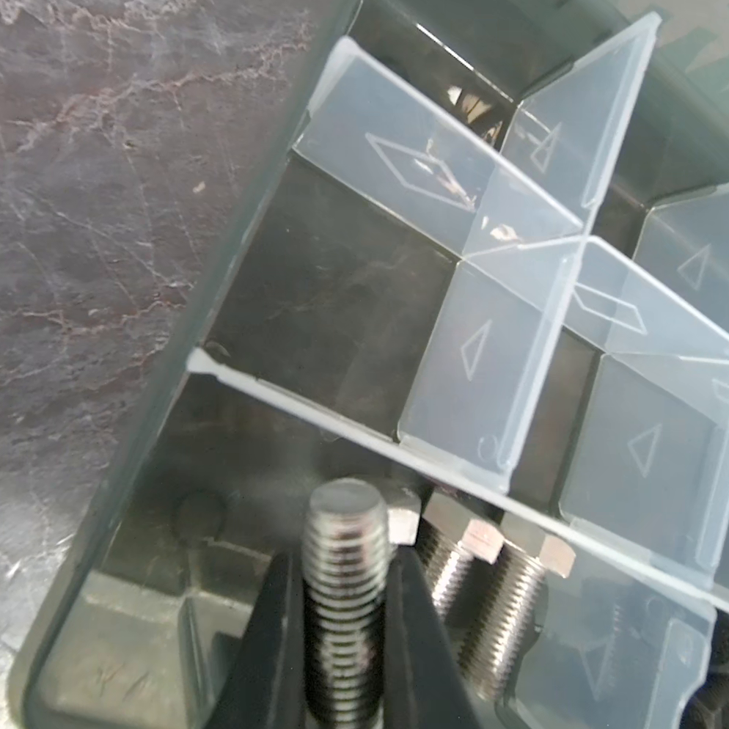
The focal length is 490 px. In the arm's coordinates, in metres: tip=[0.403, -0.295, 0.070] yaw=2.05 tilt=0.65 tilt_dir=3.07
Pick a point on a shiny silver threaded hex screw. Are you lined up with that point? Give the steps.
Shiny silver threaded hex screw: at (345, 518)
Spot straight below the gripper: (338, 587)
Offset right in the image ~ -0.003 m
Offset up in the image ~ 0.016 m
Image right, in the arm's axes = (cos(yaw), sin(yaw)) = (cos(2.05), sin(2.05)) = (-0.461, 0.887)
Image up, in the arm's axes = (-sin(yaw), cos(yaw)) = (-0.887, -0.461)
Move = offset right * image right + offset up * image up = -0.003 * (-0.461, 0.887) + 0.016 * (-0.887, -0.461) = (-0.013, -0.010) m
Goal = tip + move = (0.403, -0.295) + (-0.013, -0.010) = (0.390, -0.305) m
Distance to move = sqrt((-0.013)**2 + (-0.010)**2) = 0.016 m
Lined up (within 0.02 m)? 0.016 < 0.02, so yes
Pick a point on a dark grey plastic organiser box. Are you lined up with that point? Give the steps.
Dark grey plastic organiser box: at (117, 565)
Spot straight below the gripper: (338, 587)
Offset right in the image ~ -0.041 m
Offset up in the image ~ -0.011 m (as if seen from straight overhead; perspective puts the point's pixel above the landing spot)
Image right, in the arm's axes = (cos(yaw), sin(yaw)) = (cos(2.05), sin(2.05)) = (-0.461, 0.887)
Image up, in the arm's axes = (-sin(yaw), cos(yaw)) = (-0.887, -0.461)
Move = offset right * image right + offset up * image up = -0.041 * (-0.461, 0.887) + (-0.011) * (-0.887, -0.461) = (0.029, -0.031) m
Goal = tip + move = (0.403, -0.295) + (0.029, -0.031) = (0.432, -0.326) m
Distance to move = sqrt(0.029**2 + (-0.031)**2) = 0.042 m
Lined up (within 0.02 m)? 0.042 >= 0.02, so no
